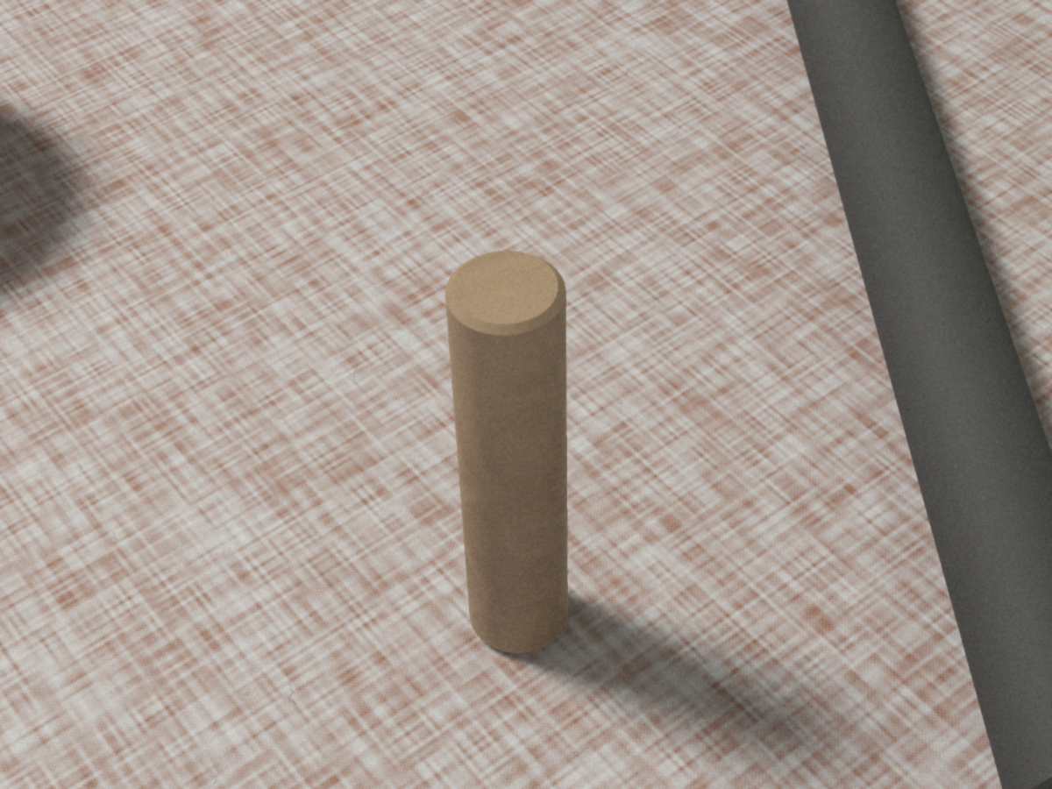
### Between the surface at (951, 526) and the surface at (26, 289), how much farther out is the latter? Reply in plain English.
Something like 0.074 meters.

### Looking at this photo, what's the depth of the cylinder seen at (511, 444)? Reply in plain English.
Looks like 0.278 meters.

### which of the surface at (479, 481) and the surface at (452, 484) does the camera see from farther away
Reply in plain English.
Looks like the surface at (452, 484).

### Measure the straight-line distance from the cylinder seen at (511, 444) to the surface at (26, 289). Reply in plain English.
About 0.158 meters.

